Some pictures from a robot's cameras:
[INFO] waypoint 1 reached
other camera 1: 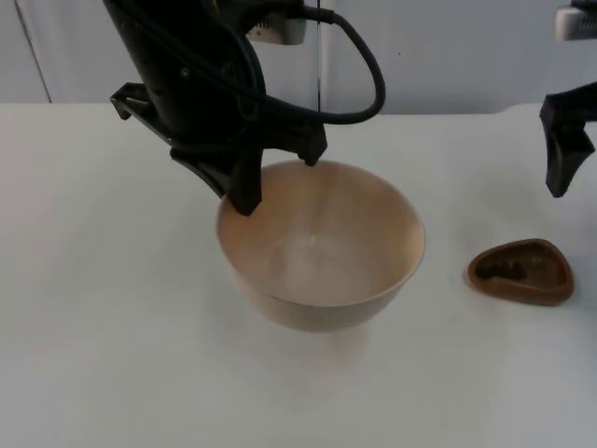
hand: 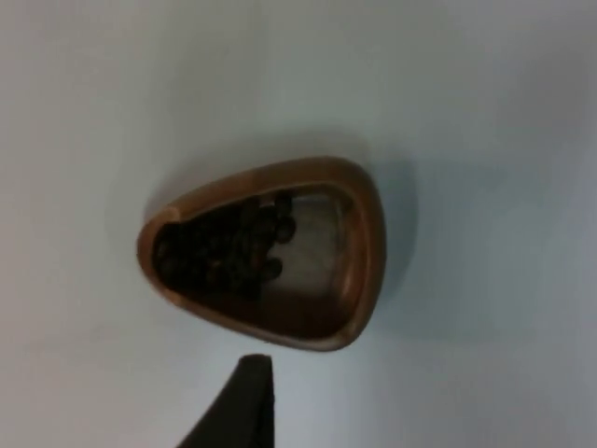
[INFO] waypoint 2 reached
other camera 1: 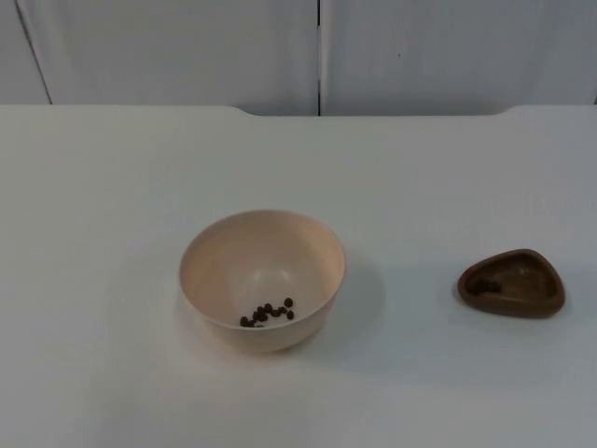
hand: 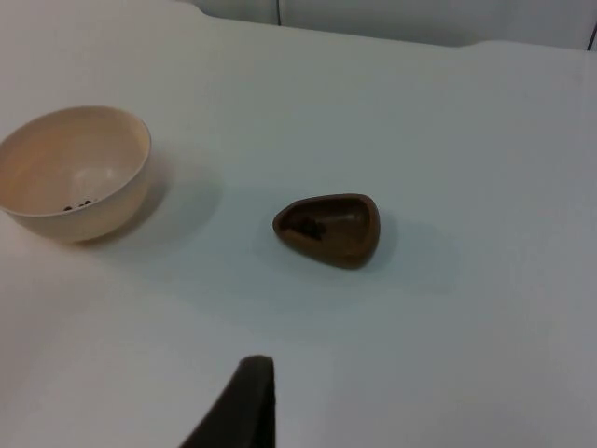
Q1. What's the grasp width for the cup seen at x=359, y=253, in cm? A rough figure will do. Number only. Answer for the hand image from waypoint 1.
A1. 7

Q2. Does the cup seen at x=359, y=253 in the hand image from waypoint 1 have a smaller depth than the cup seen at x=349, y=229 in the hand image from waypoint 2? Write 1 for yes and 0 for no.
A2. 1

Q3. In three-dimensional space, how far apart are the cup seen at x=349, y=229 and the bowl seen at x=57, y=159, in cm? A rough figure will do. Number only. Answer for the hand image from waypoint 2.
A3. 30

